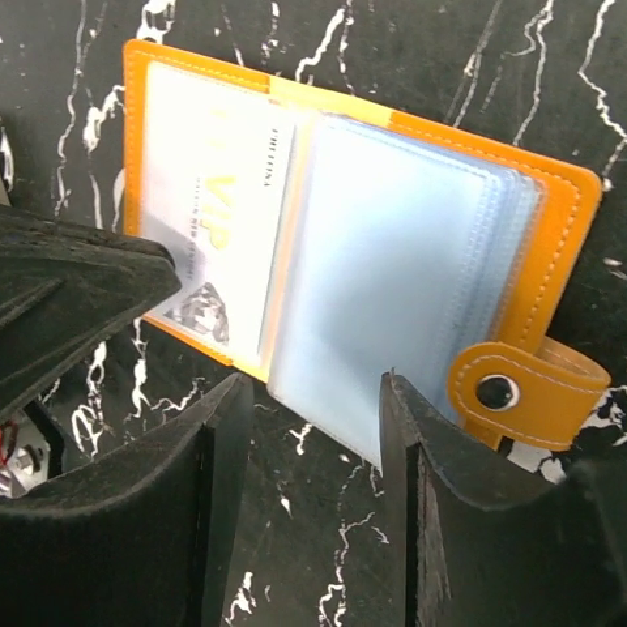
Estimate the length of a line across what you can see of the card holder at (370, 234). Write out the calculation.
Real size: about 9.9 cm
Edge pixels: (305, 417), (398, 112)
Apparent size = sqrt((398 - 305)^2 + (417 - 112)^2) = 319 px
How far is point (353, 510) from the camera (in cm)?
20.4
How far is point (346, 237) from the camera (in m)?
0.16
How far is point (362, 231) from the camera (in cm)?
15.6
